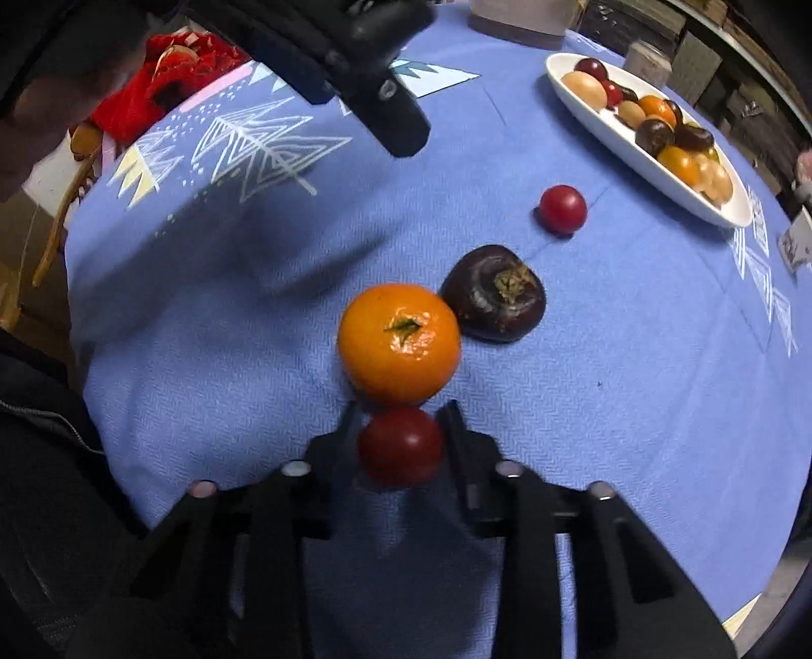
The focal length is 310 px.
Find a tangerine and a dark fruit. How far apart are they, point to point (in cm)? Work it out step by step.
Tangerine: at (399, 332), depth: about 10.5 cm
Dark fruit: at (497, 298), depth: about 12.3 cm
Difference in the image plane: about 4.2 cm
Depth difference = 12.3 - 10.5 = 1.8 cm
Distance = sqrt(difference in the image plane^2 + depth difference^2) = sqrt(4.2^2 + 1.8^2) = 4.6 cm
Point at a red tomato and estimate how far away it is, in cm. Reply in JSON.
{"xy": [401, 442], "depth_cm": 10.1}
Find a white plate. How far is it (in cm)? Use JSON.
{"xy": [630, 152], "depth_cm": 14.4}
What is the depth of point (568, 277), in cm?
14.6
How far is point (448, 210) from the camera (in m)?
0.161
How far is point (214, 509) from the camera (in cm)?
5.8
